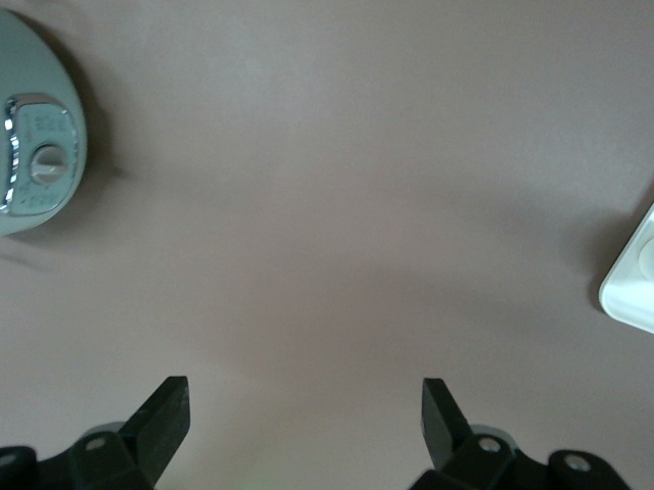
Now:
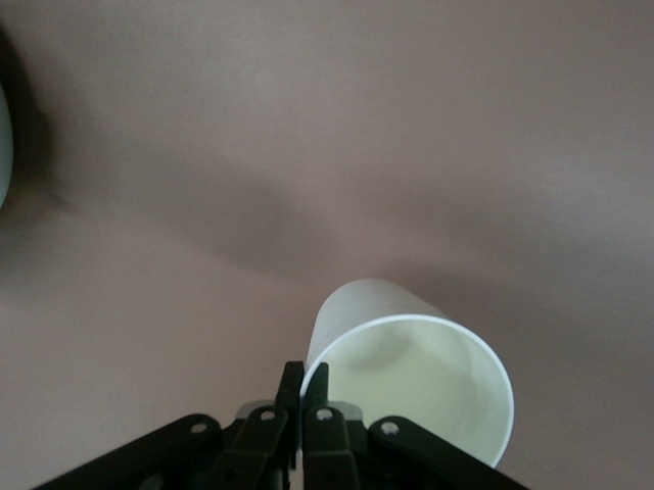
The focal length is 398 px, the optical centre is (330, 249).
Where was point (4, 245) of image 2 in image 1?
[81, 208]
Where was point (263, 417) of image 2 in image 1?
on the gripper
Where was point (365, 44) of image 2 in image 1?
[317, 32]
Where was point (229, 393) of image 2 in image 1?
[252, 299]
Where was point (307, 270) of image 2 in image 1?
[297, 196]
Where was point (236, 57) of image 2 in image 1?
[232, 52]
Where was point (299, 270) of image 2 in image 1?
[292, 197]
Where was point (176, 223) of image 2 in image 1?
[202, 175]
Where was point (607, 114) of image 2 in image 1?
[484, 60]
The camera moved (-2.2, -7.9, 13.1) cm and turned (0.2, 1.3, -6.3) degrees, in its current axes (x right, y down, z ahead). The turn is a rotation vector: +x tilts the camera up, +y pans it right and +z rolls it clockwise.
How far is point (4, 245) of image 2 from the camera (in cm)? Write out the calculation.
In image 1: (81, 208)
Lens distortion: small
Without the rotation = (81, 208) rotated by (-0.2, -1.3, 6.3) degrees = (74, 181)
Shift in x = 74 - 4 = 70 px
Pixels from centre = 74 - 330 = -256 px
Depth = (focal length * move right - pixels from centre * move ahead) / shift = (398 * (-2.2) - (-256) * 13.1) / 70 = (-875.6 - (-3353.6)) / 70 = 2478 / 70 = 35.4 cm
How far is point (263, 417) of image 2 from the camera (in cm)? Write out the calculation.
In image 1: it moves with the camera, so can't triangulate
Depth ≈ 11.8 cm
